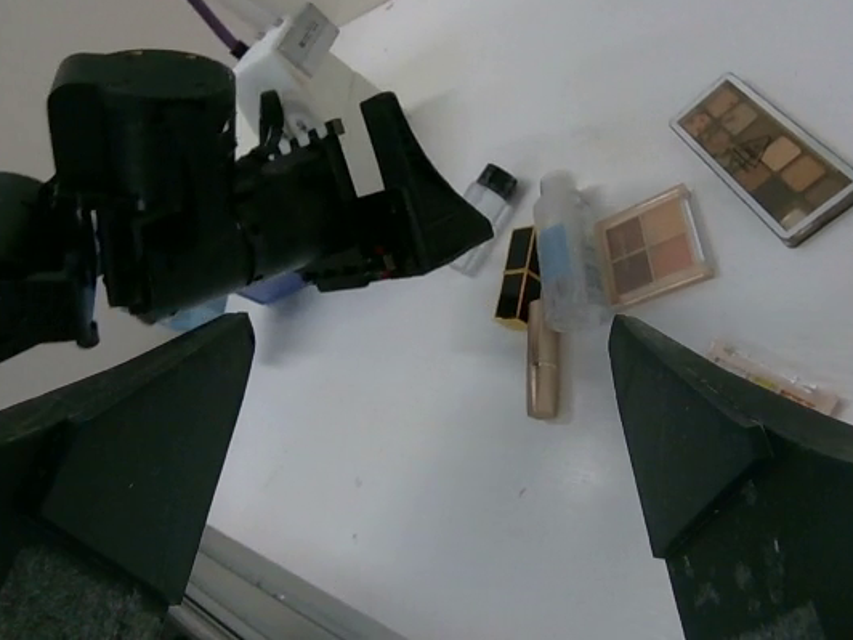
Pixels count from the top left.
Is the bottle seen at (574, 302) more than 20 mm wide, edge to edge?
Yes.

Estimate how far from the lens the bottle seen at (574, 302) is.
400 mm.

